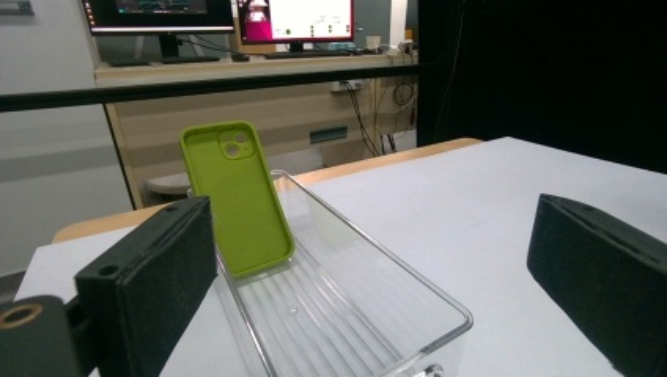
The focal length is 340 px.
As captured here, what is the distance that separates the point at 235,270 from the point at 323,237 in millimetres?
86

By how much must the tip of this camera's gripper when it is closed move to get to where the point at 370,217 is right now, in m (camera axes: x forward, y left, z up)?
(0.305, -0.034, -0.028)

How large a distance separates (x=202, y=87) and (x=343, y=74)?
511mm

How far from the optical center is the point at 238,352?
0.817 ft

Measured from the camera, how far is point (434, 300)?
0.187 metres

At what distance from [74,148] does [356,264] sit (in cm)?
133.0

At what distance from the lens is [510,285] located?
299mm

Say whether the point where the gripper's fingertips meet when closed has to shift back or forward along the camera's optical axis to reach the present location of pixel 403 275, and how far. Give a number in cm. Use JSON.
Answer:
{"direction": "forward", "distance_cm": 9.5}

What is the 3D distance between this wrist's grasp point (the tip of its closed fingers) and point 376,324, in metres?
0.171

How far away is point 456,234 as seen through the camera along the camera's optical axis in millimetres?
376

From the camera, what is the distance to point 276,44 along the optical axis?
1891mm

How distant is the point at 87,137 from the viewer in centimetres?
119.8

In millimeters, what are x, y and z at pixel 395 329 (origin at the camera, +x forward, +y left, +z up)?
(230, -41, -96)

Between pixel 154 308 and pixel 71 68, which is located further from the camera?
pixel 71 68

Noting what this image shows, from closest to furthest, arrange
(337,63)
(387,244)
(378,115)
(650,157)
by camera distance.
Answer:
1. (387,244)
2. (650,157)
3. (337,63)
4. (378,115)

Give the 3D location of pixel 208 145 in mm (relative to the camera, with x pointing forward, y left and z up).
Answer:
(342, 126, 43)

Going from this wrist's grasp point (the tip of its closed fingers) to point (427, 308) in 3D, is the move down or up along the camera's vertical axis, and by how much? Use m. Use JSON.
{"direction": "down", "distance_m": 0.062}

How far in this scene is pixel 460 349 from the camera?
0.166 meters

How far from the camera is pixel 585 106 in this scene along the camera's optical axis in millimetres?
1219

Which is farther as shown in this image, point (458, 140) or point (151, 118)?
point (151, 118)

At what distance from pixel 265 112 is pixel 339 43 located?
705 millimetres

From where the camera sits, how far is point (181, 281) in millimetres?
75

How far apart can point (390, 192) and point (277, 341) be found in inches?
11.21

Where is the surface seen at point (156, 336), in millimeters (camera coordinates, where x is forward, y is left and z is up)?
(66, 34, -29)

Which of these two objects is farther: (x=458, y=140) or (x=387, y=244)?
(x=458, y=140)

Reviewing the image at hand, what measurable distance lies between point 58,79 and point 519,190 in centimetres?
135.5

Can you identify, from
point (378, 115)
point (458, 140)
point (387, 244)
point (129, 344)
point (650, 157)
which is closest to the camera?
point (129, 344)
